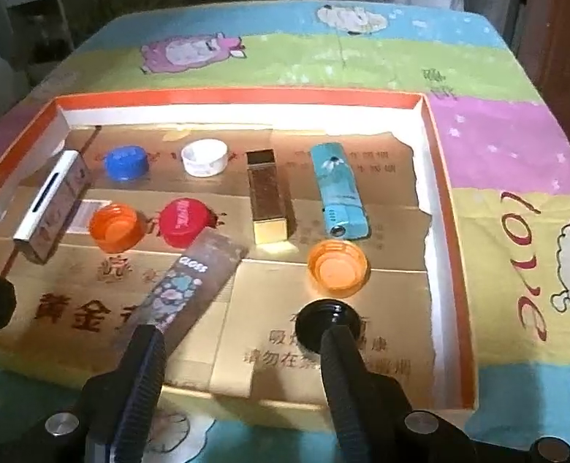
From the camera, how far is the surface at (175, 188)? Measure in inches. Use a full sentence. The surface at (175, 188) sits 11.3 inches from the camera.
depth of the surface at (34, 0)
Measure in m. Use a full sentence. From where the picture was taken, the surface at (34, 0) is about 1.611 metres away.
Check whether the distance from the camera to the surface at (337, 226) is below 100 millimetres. No
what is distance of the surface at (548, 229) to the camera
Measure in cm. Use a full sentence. Seen from the camera, the surface at (548, 229) lies at a depth of 25.4 centimetres.
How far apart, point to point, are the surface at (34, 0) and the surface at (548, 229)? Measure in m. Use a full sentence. The distance separating the surface at (34, 0) and the surface at (548, 229) is roughly 2.137 metres.
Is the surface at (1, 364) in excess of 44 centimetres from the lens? No
